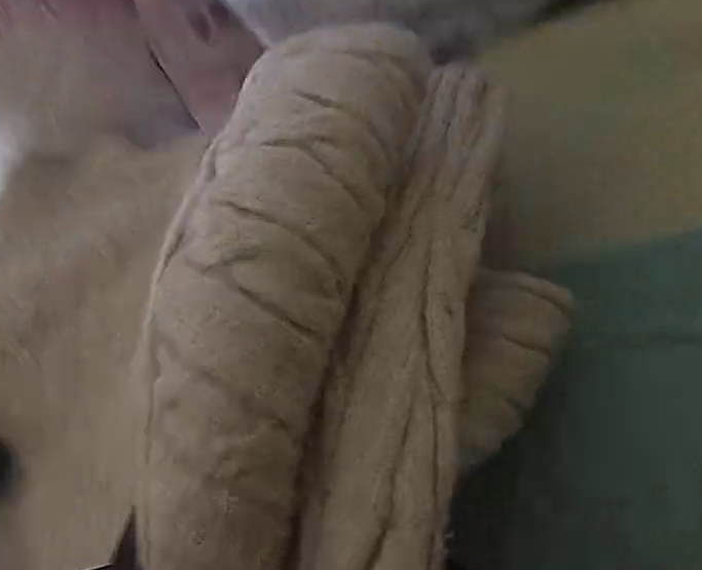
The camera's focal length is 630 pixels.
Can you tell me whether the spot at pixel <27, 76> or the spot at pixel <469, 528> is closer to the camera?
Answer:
The spot at pixel <469, 528>
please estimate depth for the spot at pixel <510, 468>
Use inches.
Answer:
6 inches
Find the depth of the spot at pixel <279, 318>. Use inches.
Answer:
4 inches
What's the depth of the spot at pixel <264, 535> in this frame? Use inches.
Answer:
4 inches
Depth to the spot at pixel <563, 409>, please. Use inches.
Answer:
5 inches
